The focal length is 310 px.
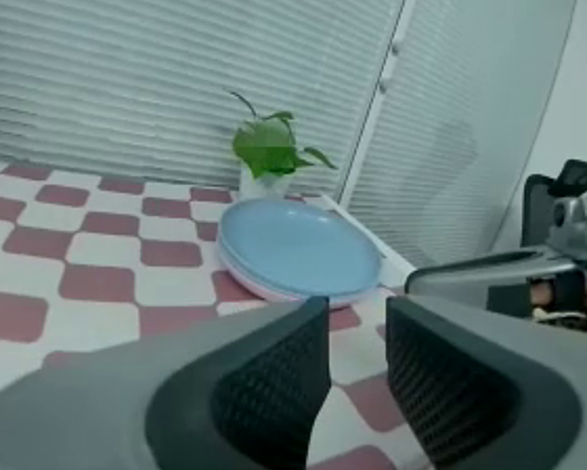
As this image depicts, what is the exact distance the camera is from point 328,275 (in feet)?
1.61

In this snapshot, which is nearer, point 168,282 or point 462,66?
point 168,282

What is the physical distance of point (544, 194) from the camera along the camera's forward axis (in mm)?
1056

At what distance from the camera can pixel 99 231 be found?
450mm

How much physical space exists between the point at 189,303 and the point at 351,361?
0.20 m

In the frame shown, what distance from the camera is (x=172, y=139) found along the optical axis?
2.114 feet

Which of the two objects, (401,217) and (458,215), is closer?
(401,217)

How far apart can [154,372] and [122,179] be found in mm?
644

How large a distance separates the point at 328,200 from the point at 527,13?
112.0 centimetres

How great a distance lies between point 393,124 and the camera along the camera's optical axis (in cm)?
84.4

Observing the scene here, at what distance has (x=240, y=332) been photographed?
0.09m

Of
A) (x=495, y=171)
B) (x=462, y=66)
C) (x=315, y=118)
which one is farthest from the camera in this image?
(x=495, y=171)

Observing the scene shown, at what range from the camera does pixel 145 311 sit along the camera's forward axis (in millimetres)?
356

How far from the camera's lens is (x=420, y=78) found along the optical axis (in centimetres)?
79.5

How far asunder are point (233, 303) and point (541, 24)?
1.55 m

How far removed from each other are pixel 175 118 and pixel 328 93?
366 millimetres

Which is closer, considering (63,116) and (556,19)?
(63,116)

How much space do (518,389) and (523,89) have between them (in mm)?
1487

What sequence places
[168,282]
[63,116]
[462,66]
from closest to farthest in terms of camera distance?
[168,282] → [63,116] → [462,66]

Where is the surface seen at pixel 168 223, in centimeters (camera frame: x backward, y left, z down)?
(-52.9, 20.6, -1.3)

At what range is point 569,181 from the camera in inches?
38.62

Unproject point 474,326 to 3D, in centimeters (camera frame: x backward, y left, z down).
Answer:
(-8.6, -5.1, 2.9)

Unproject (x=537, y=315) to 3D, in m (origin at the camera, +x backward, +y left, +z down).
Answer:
(-0.150, -0.132, 0.054)
